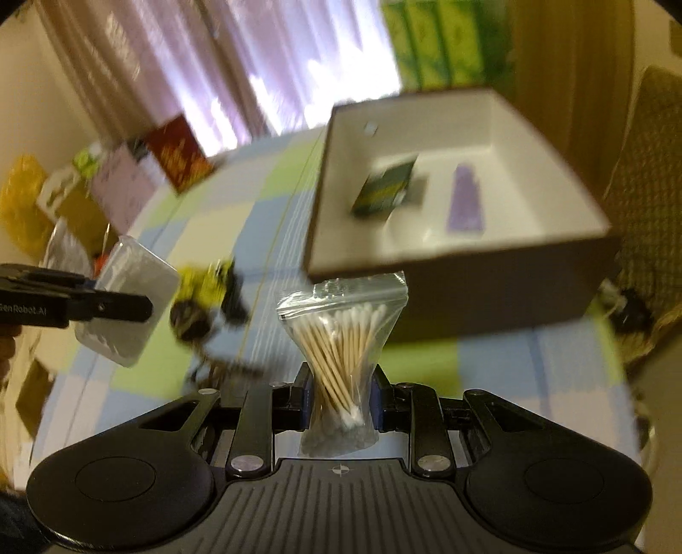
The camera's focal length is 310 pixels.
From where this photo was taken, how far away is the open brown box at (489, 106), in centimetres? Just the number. 36.4
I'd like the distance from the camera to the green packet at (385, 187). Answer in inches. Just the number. 14.6
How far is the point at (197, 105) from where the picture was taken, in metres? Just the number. 1.192
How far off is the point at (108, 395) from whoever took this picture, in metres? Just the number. 0.317
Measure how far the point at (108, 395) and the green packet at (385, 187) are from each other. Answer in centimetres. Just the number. 44.2
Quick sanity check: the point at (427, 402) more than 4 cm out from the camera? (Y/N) Y.
